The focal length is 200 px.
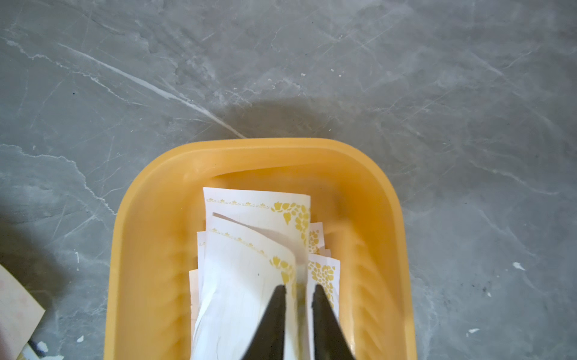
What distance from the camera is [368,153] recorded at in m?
0.195

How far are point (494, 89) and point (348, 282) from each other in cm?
23.5

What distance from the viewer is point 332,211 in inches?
6.87

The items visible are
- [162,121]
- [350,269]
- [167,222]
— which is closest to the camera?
[167,222]

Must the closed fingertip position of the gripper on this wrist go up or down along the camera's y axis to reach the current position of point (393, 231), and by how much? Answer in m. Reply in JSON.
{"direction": "up", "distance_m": 0.021}

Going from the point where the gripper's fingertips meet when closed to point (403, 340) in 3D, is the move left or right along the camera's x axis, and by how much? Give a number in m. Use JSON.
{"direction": "right", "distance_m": 0.062}

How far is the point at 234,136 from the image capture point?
195 millimetres

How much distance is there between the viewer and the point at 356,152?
0.127 metres

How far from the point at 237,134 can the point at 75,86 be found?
16.6 cm

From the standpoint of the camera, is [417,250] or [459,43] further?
[459,43]

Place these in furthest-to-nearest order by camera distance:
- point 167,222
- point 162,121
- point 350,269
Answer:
point 162,121 > point 350,269 > point 167,222

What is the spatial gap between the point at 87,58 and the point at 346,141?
0.269m

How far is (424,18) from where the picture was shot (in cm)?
21.8

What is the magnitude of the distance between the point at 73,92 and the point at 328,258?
282 mm

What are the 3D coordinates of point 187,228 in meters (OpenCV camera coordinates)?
(-0.086, 0.035, 0.161)

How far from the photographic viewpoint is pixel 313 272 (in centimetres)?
15.6

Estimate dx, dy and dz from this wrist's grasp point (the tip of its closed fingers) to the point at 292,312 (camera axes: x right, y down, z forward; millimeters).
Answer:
(-2, 15, 13)

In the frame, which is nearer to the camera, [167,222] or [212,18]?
[167,222]

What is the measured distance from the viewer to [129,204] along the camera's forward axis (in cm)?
11.3

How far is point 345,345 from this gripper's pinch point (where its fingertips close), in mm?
36

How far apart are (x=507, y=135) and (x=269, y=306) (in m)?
0.267

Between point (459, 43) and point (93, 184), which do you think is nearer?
point (93, 184)

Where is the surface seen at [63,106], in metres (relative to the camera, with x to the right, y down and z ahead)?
(-0.223, -0.067, 0.195)

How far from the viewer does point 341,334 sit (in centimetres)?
6.6

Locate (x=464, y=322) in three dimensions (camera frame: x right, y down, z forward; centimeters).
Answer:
(14.7, 11.5, 17.6)

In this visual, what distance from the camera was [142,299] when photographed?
12.2cm

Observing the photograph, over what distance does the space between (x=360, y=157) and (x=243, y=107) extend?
5.04 inches
